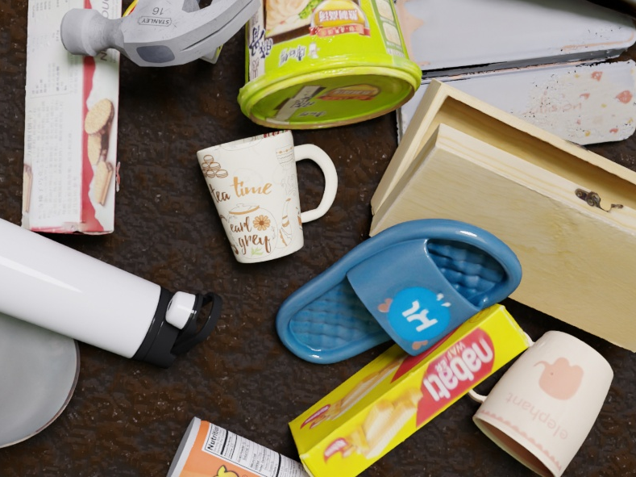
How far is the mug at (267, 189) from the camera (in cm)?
63.0
